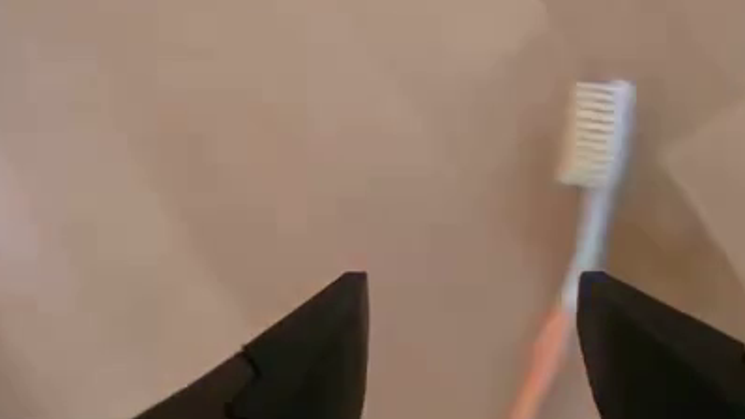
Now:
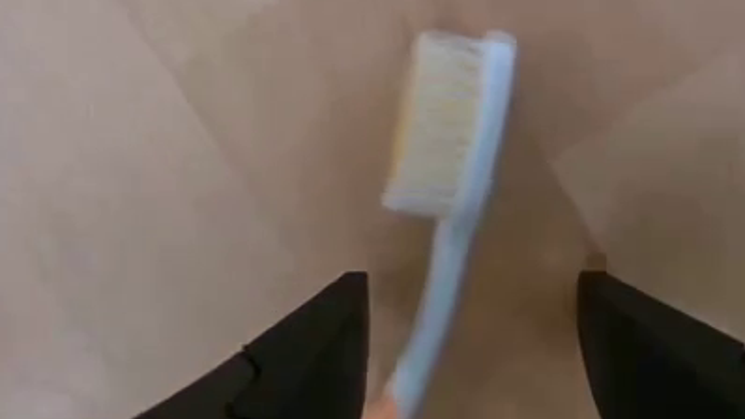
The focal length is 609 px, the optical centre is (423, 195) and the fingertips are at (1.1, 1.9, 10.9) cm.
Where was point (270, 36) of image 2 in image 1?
[485, 87]
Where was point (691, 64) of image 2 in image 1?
[744, 94]
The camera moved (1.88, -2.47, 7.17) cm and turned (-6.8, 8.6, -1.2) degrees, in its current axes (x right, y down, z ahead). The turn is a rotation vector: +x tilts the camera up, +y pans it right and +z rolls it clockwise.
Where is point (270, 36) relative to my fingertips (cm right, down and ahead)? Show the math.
Same point in image 1: (485, 87)
Lens distortion: small
Corrected for the turn = (485, 87) rotated by (6.8, -8.6, 1.2) degrees = (397, 11)
Parallax in x = 397 - 270 = 127 px
Pixels from centre = 397 - 423 = -26 px
Depth = (focal length · move right - pixels from centre · move ahead) / parallax = (609 · 1.88 - (-26) · 7.17) / 127 = (1144.92 - (-186.42)) / 127 = 1331.34 / 127 = 10.5 cm
Right of the camera = (x - centre x) · depth / focal length = (270 - 423) · 10.5 / 609 = -2.6 cm
Down from the camera = (y - centre y) · depth / focal length = (36 - 195) · 10.5 / 609 = -2.7 cm
Offset = (right, down, depth) - fingertips = (-2.6, -2.7, 10.5) - (1.1, 1.9, 10.9) = (-3.7, -4.6, -0.4) cm
If I closed now, would that point be between the fingertips? no
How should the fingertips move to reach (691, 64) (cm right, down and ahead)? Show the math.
Same point in image 1: (744, 94)
Lens distortion: small
Corrected for the turn = (744, 94) rotated by (6.8, -8.6, 1.2) degrees = (644, 33)
Parallax in x = 644 - 691 = -47 px
Pixels from centre = 644 - 423 = 221 px
Depth = (focal length · move right - pixels from centre · move ahead) / parallax = (609 · 1.88 - 221 · 7.17) / (-47) = (1144.92 - 1584.57) / (-47) = -439.65 / (-47) = 9.4 cm
Right of the camera = (x - centre x) · depth / focal length = (691 - 423) · 9.4 / 609 = 4.1 cm
Down from the camera = (y - centre y) · depth / focal length = (64 - 195) · 9.4 / 609 = -2.0 cm
Offset = (right, down, depth) - fingertips = (4.1, -2.0, 9.4) - (1.1, 1.9, 10.9) = (3.0, -3.9, -1.5) cm
If I closed now, would that point be between the fingertips? no
